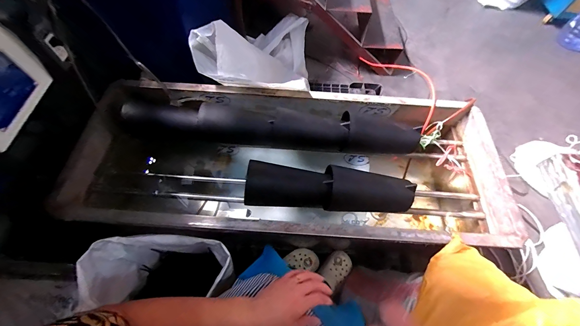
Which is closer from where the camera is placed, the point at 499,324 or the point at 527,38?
the point at 499,324

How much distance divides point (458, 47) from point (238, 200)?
208.5cm

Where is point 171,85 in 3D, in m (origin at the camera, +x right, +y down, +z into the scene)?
(-0.441, -0.287, 0.936)

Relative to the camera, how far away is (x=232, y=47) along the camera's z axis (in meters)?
0.907

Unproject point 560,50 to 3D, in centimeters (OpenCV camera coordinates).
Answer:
(208.1, -86.4, 193.6)

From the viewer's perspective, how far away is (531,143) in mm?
1394

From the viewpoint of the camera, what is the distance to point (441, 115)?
0.884 m

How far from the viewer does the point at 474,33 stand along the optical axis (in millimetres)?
2029

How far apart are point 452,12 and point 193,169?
96.55 inches

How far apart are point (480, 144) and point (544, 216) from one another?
2.616ft

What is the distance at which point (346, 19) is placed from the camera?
7.278ft

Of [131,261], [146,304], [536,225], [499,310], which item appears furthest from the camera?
[536,225]

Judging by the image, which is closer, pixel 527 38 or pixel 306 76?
pixel 306 76

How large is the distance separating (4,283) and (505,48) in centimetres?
305.7

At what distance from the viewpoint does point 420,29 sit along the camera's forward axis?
2013 millimetres

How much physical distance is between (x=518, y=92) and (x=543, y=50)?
703 mm

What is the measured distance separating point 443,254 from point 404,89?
4.498 ft

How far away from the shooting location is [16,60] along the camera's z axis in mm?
458

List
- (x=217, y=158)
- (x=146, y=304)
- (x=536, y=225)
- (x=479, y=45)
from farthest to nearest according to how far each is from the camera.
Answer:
(x=479, y=45) → (x=536, y=225) → (x=217, y=158) → (x=146, y=304)

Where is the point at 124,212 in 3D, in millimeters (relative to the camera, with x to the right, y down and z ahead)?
(-448, 135, 683)

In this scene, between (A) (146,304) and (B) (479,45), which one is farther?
(B) (479,45)

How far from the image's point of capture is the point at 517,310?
0.413 m

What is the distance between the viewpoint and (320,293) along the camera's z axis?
17.65 inches
